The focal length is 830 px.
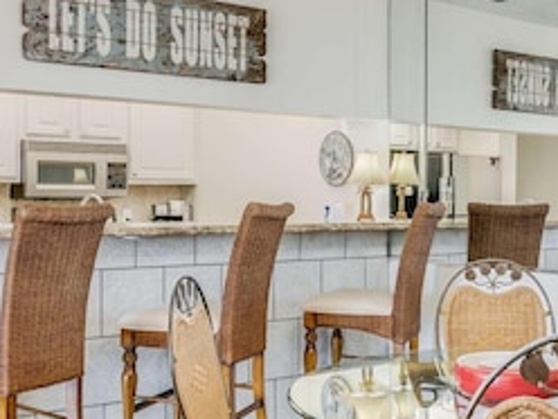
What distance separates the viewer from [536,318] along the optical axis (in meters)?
2.78

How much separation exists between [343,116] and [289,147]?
1907 millimetres

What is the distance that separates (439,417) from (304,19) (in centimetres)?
309

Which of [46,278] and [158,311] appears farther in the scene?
[158,311]

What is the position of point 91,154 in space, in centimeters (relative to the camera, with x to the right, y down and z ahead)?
(-137, -41, 622)

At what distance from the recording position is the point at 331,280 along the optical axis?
4.25 metres

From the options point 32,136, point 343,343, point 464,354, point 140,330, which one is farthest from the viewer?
point 32,136

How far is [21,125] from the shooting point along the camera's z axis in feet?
19.8

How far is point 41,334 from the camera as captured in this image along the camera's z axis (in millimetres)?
2773

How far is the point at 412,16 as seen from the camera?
4649mm

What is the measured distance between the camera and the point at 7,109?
5.98 m

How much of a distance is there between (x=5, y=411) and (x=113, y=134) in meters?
3.85

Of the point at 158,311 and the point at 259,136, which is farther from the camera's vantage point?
the point at 259,136

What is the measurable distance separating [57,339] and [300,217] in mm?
3584

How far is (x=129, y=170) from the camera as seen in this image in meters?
6.42

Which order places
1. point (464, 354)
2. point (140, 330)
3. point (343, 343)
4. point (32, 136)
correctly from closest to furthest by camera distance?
point (464, 354) < point (140, 330) < point (343, 343) < point (32, 136)

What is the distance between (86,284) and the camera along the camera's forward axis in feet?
9.53

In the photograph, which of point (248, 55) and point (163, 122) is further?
point (163, 122)

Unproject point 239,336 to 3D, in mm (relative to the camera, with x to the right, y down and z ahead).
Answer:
(-148, 492, 3235)

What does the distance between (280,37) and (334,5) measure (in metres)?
0.41

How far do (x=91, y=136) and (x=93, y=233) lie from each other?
356cm

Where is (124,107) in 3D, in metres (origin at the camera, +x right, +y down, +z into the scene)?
(-1.16, -0.78, 6.38)

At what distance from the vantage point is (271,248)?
3.30m
